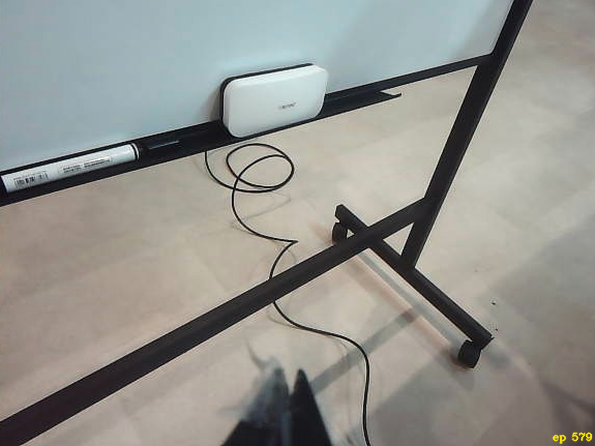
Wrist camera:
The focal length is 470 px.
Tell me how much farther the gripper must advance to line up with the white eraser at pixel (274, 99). about 420 millimetres
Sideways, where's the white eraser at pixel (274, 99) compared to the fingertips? left by 56 millimetres
